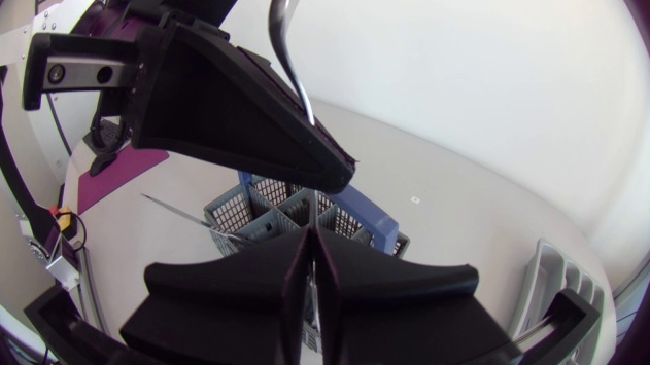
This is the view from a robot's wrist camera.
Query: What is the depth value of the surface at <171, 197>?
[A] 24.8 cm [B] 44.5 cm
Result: B
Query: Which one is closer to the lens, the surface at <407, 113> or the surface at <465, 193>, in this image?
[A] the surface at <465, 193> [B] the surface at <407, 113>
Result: A
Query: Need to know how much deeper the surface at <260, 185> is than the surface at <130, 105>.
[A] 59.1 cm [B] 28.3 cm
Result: B
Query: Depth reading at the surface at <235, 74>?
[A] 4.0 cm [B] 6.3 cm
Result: B
